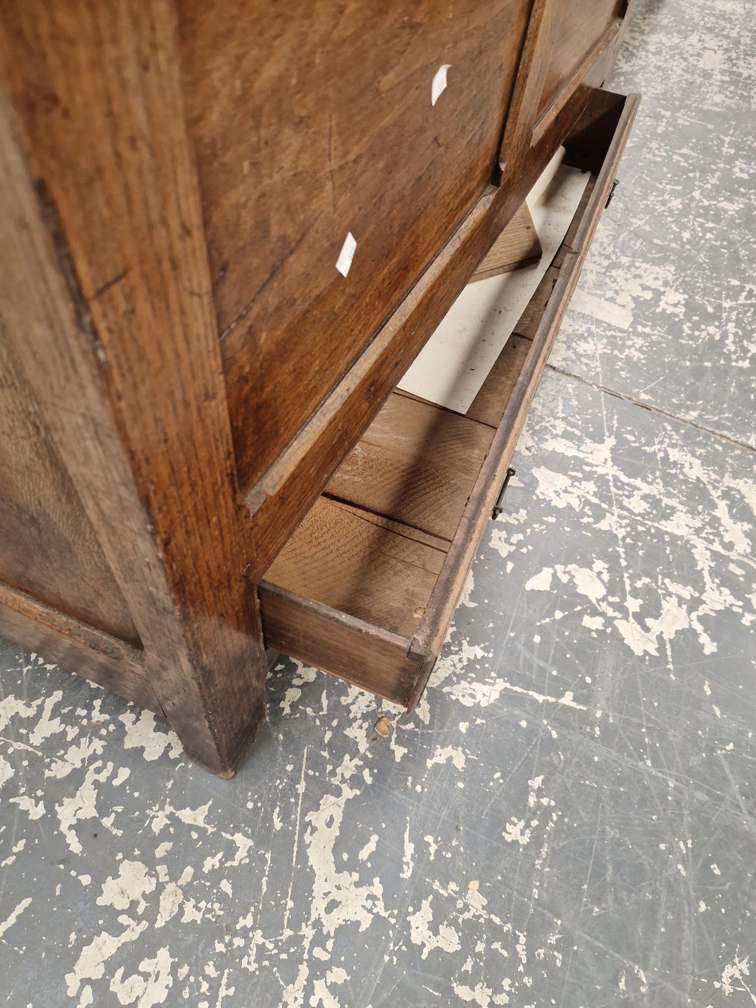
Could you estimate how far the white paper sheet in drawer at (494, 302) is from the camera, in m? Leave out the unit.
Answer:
1.13
